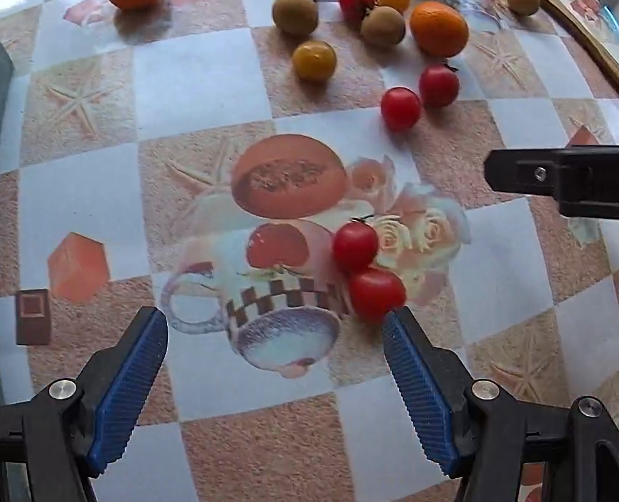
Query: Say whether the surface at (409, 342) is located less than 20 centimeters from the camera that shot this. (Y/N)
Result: Y.
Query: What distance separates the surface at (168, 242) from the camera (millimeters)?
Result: Approx. 159 millimeters.
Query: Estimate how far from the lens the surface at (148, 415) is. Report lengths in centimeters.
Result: Approx. 14.2 centimeters.
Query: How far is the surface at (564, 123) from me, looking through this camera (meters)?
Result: Approx. 0.218 meters.
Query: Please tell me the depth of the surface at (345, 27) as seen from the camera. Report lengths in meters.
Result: Approx. 0.201 meters.
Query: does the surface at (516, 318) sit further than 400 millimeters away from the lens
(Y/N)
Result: N.
